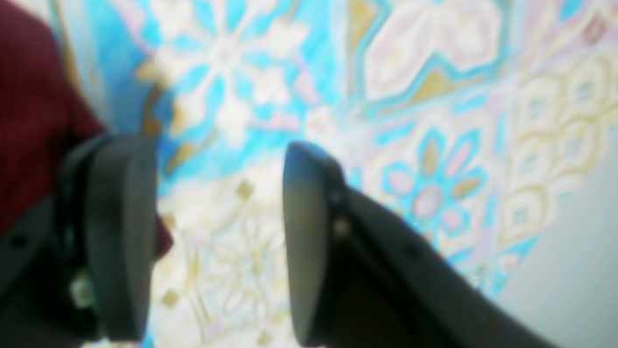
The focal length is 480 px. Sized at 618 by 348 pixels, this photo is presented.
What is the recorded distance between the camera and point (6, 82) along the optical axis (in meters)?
0.124

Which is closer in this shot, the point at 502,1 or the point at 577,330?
the point at 502,1

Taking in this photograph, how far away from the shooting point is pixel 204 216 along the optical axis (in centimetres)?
17.6

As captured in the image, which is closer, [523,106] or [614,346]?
[523,106]

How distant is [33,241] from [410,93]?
0.165m

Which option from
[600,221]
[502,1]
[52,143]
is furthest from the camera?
[600,221]

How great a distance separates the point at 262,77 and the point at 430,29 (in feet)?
0.239

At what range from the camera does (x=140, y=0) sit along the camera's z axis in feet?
0.466

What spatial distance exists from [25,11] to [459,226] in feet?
0.683

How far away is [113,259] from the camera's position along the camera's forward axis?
8.2cm

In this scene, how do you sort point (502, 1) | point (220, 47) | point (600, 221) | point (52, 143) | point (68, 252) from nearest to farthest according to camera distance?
point (68, 252), point (52, 143), point (220, 47), point (502, 1), point (600, 221)

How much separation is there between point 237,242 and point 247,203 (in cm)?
1.7

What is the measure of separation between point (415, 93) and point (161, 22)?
0.109 metres

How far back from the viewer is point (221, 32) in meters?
0.159

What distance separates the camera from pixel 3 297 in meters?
0.062

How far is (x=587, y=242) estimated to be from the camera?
0.311 meters

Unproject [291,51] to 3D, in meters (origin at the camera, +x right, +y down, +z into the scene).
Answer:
(-0.007, -0.043, 0.175)

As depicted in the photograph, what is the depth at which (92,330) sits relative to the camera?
8.8 cm

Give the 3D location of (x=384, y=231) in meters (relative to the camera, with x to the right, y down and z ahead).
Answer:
(0.012, 0.010, 0.087)

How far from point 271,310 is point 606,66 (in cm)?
19.8

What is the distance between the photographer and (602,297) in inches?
13.46

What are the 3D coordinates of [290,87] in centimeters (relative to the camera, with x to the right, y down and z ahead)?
(-0.8, -3.1, 17.9)

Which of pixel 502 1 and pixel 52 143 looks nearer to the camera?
pixel 52 143
